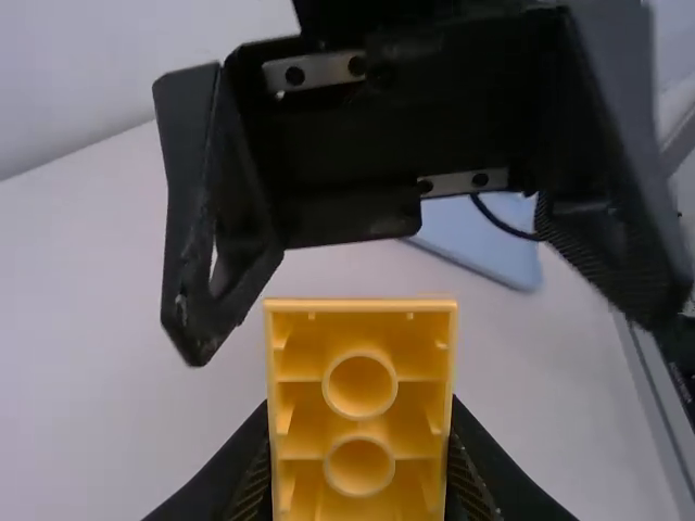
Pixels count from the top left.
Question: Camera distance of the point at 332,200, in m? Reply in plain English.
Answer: About 0.147 m from the camera.

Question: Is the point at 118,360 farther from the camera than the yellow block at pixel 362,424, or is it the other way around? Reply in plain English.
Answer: Farther: the point at 118,360

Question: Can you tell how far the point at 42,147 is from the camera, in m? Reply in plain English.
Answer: Somewhere near 0.447 m.

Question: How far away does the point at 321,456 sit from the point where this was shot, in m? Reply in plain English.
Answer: Approximately 0.080 m.

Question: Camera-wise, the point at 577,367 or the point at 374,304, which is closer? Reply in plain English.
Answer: That's the point at 374,304.

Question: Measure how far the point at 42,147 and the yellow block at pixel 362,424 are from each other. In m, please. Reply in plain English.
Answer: Roughly 0.521 m in a straight line.

